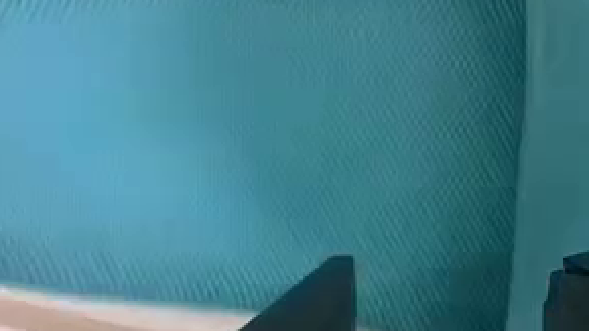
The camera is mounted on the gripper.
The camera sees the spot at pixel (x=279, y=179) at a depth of 0.16 m.
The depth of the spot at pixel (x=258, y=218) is 0.16 m.
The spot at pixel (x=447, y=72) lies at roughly 0.15 m from the camera.
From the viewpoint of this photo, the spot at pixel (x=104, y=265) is 0.17 m away.
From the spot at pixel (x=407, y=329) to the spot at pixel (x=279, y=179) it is 0.05 m.
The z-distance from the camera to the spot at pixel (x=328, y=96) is 0.15 m.
